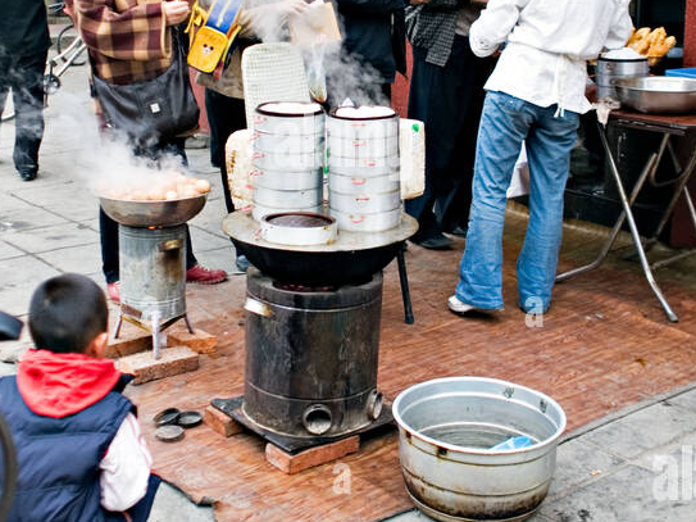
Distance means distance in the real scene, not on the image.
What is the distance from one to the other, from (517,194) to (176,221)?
9.49ft

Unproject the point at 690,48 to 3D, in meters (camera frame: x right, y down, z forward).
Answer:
(2.01, -1.25, 6.37)

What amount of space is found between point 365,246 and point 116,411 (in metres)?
1.21

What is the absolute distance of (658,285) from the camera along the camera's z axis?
613 cm

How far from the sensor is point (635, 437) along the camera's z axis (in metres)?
4.37

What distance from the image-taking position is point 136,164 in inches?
207

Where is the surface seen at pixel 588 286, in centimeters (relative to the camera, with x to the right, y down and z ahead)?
(135, 14, 616)

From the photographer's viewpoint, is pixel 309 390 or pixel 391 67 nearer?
pixel 309 390

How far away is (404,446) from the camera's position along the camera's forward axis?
372 centimetres

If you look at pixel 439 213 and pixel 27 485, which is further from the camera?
pixel 439 213

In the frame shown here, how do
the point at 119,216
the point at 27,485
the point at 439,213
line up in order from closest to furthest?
the point at 27,485, the point at 119,216, the point at 439,213

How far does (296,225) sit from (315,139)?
0.38 metres

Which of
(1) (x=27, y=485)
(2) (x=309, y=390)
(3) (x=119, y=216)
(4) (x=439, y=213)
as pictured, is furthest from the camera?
(4) (x=439, y=213)

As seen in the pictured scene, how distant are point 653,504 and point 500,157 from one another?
82.5 inches

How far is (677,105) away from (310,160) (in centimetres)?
221

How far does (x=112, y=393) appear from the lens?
300cm

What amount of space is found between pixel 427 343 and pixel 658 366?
42.1 inches

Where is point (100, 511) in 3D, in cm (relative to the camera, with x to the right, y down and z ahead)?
(-67, 67, 300)

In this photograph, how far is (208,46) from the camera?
5.73 metres

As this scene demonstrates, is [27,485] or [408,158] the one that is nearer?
[27,485]

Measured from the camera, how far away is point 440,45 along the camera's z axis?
628 centimetres

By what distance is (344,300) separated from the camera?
397cm

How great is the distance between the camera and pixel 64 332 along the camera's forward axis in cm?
289
